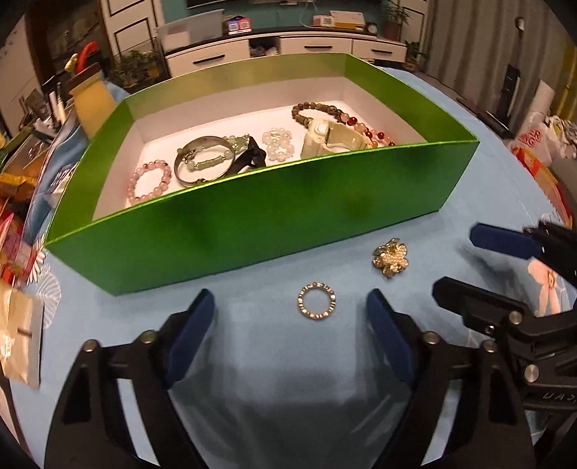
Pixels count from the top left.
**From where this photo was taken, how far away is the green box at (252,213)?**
~10 cm

